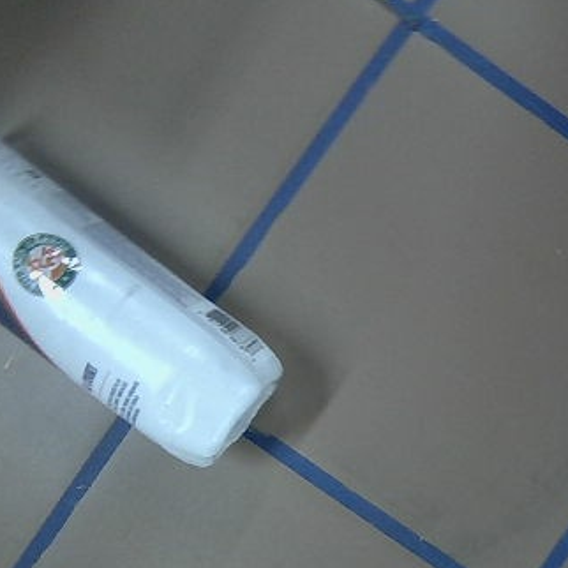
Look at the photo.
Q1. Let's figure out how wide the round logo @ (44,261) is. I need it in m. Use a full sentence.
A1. Measured across, the round logo @ (44,261) comes to 0.03 m.

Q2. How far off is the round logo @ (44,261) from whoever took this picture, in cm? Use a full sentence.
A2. The camera is separated from the round logo @ (44,261) by 38 cm.

